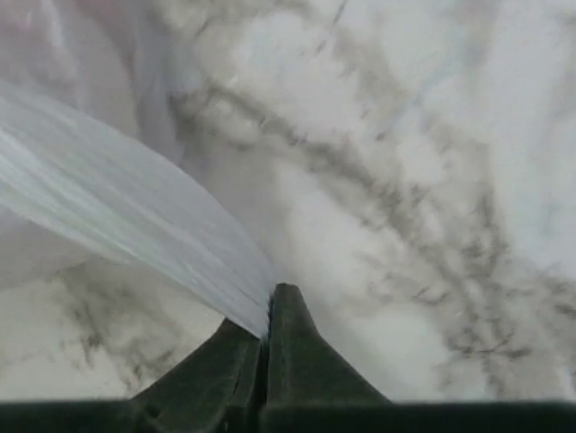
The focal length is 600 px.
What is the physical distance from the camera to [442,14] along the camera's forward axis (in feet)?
0.84

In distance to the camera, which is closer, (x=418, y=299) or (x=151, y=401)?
(x=151, y=401)

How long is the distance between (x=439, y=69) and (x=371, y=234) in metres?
0.08

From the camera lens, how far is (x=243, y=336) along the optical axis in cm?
10.8

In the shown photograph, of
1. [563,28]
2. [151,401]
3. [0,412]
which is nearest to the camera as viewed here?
[0,412]

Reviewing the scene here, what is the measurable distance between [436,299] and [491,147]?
7.0cm

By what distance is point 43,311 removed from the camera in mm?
266

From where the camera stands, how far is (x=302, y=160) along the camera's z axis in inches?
10.23

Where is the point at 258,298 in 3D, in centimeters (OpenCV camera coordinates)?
(-0.6, 1.8, 13.3)

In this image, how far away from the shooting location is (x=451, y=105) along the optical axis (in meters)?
0.26

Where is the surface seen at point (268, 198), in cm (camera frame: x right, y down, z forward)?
(-0.8, -0.8, 26.1)

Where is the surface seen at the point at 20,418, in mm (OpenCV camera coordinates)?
(-15, 11, 34)

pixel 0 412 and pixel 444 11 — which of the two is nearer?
pixel 0 412

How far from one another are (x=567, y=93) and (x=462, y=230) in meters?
0.07

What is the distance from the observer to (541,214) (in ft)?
0.84

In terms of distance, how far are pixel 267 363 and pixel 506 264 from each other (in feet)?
0.62

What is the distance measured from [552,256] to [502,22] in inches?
4.09

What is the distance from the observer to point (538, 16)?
25.4 cm

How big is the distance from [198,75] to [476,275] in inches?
5.84

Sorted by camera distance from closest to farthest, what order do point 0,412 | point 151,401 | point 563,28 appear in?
point 0,412
point 151,401
point 563,28

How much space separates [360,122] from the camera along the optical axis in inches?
10.17

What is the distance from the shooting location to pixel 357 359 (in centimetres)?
26.2
